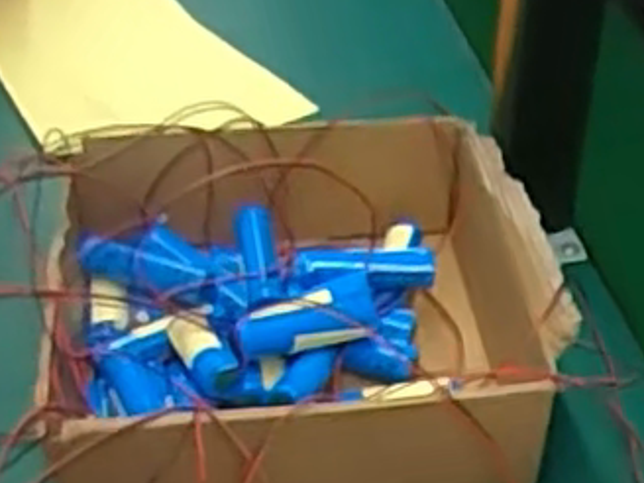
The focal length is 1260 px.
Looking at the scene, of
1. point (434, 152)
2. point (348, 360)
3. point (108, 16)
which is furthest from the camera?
point (108, 16)

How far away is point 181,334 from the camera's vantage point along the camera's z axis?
57.2 centimetres

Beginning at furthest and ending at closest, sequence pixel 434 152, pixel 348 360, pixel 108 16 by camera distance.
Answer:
pixel 108 16, pixel 434 152, pixel 348 360

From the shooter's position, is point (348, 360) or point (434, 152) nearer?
point (348, 360)

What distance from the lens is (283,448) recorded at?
49.6 centimetres

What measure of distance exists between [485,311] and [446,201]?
0.07 metres

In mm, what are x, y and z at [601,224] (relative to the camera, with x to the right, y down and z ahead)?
(212, -13, 939)

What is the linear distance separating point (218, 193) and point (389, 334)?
0.12 metres

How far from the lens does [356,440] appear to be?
19.72 inches

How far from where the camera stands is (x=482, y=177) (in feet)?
2.02

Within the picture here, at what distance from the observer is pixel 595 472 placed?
21.57 inches

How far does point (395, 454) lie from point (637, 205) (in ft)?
1.60

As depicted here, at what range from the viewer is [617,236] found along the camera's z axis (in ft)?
3.05

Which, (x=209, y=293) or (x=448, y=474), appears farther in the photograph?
(x=209, y=293)

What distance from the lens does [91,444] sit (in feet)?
1.57

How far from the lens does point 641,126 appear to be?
0.96 m

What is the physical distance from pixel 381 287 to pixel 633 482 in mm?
154

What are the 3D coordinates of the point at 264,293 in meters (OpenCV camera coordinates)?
(-0.028, 0.025, 0.615)

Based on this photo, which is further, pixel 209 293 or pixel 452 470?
pixel 209 293

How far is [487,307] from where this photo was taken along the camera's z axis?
630 mm

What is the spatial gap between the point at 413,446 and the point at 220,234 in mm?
193

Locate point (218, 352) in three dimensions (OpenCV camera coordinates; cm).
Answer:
(-4.4, 4.8, 55.2)

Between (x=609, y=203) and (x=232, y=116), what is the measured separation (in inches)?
15.92
